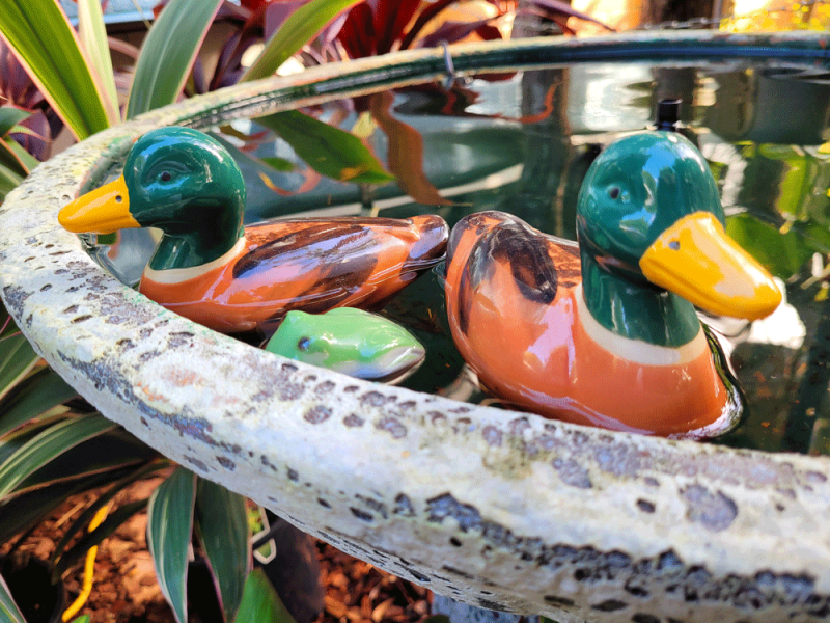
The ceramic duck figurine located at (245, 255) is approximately 94 mm in width.
